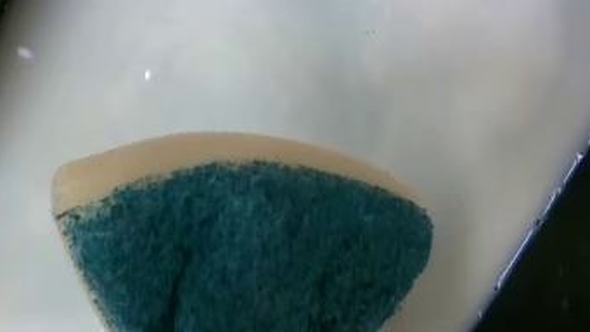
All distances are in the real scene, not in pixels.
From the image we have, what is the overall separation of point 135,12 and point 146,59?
13 mm

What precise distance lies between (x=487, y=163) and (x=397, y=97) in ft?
0.119

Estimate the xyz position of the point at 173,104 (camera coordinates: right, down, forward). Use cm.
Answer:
(-3.5, -1.7, 16.1)

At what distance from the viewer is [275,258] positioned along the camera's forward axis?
0.275ft

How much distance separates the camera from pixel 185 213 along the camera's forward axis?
0.082 meters

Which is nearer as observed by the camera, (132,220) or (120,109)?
(132,220)

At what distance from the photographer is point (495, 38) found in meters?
0.179

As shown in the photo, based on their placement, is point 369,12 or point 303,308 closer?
point 303,308

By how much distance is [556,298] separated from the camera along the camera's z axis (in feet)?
0.550

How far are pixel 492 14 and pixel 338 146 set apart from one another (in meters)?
0.060

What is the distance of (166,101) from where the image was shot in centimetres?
16.1

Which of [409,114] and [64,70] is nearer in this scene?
[64,70]

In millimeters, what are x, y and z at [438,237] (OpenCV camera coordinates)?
(45, 23, 182)

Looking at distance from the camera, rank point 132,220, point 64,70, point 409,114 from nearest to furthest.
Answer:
point 132,220, point 64,70, point 409,114

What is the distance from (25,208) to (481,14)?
0.146 meters

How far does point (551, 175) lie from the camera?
0.613 feet

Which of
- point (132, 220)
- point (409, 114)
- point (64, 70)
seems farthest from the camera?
point (409, 114)

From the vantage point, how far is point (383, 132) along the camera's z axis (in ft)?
0.574

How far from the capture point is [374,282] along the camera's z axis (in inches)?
3.67

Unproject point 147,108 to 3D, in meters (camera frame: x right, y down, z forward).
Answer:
(-0.042, -0.016, 0.160)

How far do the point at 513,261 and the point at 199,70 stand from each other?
0.117 metres

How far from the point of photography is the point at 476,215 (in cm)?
18.3
